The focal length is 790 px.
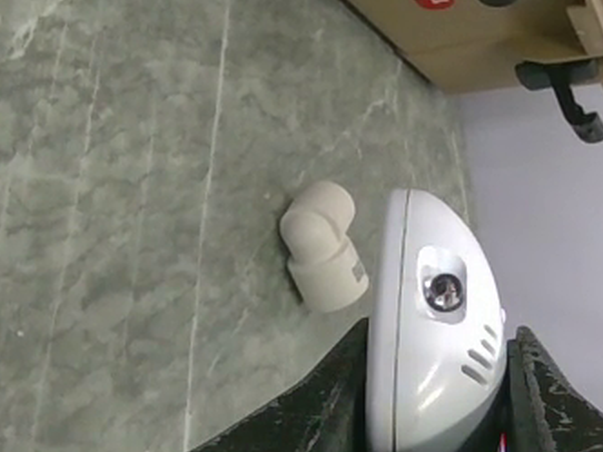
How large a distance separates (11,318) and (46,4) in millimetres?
119

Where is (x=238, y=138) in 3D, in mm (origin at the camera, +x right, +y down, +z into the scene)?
(-29, -45, 422)

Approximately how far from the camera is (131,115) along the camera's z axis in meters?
0.355

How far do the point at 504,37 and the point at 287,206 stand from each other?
23.1 centimetres

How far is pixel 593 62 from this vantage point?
0.556 m

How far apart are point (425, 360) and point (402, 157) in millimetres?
514

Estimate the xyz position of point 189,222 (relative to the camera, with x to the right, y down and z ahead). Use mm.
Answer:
(-48, -1, 377)

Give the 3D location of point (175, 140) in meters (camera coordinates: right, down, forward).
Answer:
(-0.054, -0.038, 0.377)

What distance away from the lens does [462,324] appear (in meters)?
0.118

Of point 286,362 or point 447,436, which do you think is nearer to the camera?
point 447,436

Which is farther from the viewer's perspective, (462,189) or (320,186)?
(462,189)

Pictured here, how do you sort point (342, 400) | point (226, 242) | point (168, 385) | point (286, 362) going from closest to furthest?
point (342, 400) < point (168, 385) < point (226, 242) < point (286, 362)

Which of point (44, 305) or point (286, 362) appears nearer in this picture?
point (44, 305)

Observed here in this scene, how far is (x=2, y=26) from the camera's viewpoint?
304 millimetres

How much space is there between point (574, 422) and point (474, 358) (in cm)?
2.7

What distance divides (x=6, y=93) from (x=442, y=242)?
219 millimetres

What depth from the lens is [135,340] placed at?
0.336 m

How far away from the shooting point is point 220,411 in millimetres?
376

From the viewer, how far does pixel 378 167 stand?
57.3 centimetres

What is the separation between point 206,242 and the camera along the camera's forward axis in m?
0.386

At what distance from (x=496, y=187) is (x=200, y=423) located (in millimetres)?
504

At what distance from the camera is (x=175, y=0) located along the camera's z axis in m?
0.391

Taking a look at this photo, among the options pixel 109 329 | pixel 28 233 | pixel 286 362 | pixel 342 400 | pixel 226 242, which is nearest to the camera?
pixel 342 400
